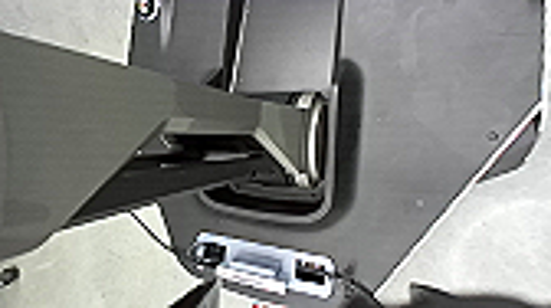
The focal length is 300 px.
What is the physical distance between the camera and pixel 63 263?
110.6 cm

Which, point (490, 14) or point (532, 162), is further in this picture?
point (532, 162)

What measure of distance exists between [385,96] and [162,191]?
291 millimetres

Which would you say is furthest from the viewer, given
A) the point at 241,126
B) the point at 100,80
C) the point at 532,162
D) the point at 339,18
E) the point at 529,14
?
the point at 532,162

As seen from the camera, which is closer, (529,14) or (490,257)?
(529,14)

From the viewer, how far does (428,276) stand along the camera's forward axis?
2.008 ft

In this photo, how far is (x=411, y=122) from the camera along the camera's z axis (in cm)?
35.8

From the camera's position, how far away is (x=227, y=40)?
49.7 centimetres

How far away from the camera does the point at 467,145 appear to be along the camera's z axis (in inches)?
13.23

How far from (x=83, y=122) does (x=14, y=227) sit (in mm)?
47

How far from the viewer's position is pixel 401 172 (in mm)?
357

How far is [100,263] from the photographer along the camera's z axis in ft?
3.439

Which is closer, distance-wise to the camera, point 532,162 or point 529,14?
point 529,14

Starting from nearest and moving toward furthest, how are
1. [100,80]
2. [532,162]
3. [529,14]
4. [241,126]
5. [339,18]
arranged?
[100,80], [241,126], [529,14], [339,18], [532,162]

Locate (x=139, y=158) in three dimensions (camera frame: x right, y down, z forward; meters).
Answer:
(-0.107, 0.004, 0.234)

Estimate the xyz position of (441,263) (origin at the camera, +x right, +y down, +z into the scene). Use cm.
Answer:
(33.8, 22.4, 60.2)

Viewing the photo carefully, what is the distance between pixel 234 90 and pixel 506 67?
0.370 metres

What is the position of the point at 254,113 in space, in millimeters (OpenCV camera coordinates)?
(-17, -34, 249)

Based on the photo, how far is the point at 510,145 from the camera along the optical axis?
334 mm

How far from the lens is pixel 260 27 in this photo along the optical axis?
0.505 meters

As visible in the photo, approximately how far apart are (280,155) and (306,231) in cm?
14.9

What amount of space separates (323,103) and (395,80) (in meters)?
0.103

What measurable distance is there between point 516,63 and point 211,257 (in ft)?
1.507
